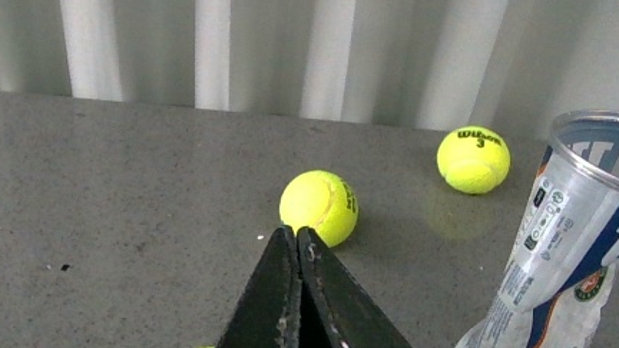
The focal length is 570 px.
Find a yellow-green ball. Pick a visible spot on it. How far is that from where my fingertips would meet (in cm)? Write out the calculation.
Where the fingertips would meet: at (283, 250), depth ~ 10.2 cm
Yellow-green ball: at (473, 156), depth ~ 56.3 cm
Ahead = object depth - fingertip depth = 56.3 - 10.2 = 46.1 cm
Right of the fingertips ~ 22.8 cm
Down from the fingertips ~ 0.5 cm
Distance = sqrt(ahead**2 + right**2 + down**2) = sqrt(46.1**2 + 22.8**2 + 0.5**2) = 51.4 cm
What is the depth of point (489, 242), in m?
0.53
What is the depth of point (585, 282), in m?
0.31
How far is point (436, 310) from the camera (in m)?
0.45
